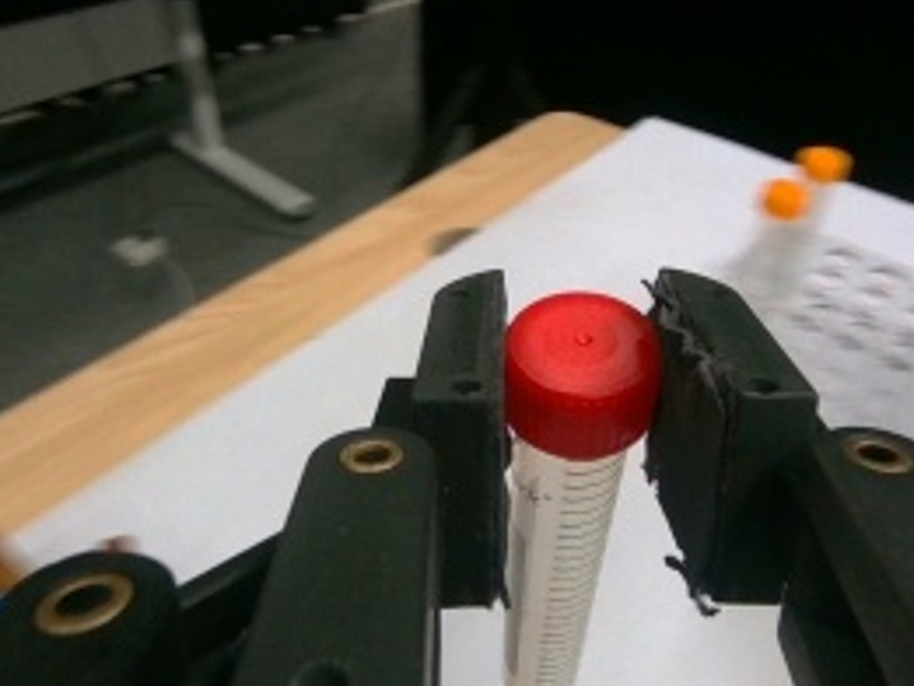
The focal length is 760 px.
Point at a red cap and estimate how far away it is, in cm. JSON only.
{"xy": [583, 362], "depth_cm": 9.4}
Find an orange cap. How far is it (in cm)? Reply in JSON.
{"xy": [824, 162], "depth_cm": 38.1}
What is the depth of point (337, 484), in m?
0.066
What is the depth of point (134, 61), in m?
1.638
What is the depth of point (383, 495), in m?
0.065
